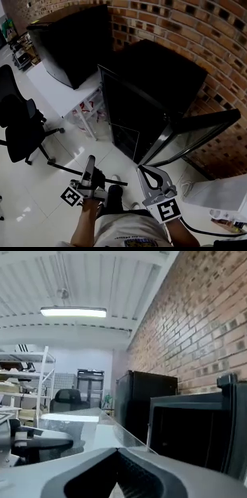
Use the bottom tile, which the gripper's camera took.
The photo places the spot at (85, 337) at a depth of 9.2ft.
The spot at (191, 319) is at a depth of 2.5ft.
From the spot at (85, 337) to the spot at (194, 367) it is 8.7ft.
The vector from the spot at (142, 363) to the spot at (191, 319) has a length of 3.4ft.
